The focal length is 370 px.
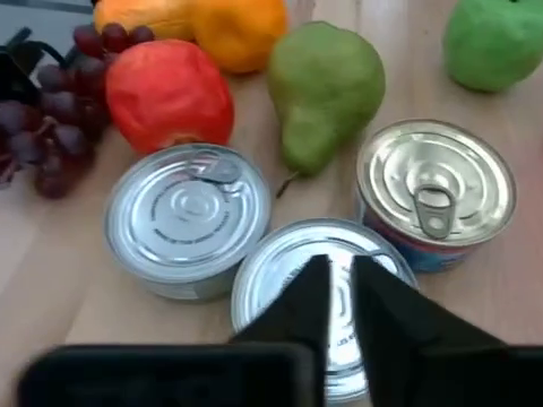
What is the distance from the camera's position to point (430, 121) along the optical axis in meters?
0.21

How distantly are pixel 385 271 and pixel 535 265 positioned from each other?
17.2 cm

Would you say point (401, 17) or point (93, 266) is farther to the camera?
point (401, 17)

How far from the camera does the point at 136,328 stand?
198 millimetres

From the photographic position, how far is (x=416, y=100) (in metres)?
0.29

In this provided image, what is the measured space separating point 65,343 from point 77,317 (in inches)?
0.53

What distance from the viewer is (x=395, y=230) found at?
17.4cm

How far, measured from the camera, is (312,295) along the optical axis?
7.5 centimetres

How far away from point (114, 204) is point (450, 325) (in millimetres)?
178

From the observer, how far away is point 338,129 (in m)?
0.23

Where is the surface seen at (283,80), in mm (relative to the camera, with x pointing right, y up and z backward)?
(8, 75, -225)

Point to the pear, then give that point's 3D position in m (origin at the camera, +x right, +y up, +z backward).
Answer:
[328, 84], at (0.034, 0.070, -0.214)

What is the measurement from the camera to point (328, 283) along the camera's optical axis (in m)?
0.08

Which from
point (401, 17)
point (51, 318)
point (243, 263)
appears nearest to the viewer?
point (243, 263)

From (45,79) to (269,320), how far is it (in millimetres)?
243

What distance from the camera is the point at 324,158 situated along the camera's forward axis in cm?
23.3

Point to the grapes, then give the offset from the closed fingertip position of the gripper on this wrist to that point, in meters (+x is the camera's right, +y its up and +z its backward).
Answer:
(36, 147), offset (-0.157, 0.052, -0.117)

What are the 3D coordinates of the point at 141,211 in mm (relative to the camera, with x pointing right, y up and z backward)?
(-66, -4, -195)

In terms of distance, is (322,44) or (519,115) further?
(519,115)
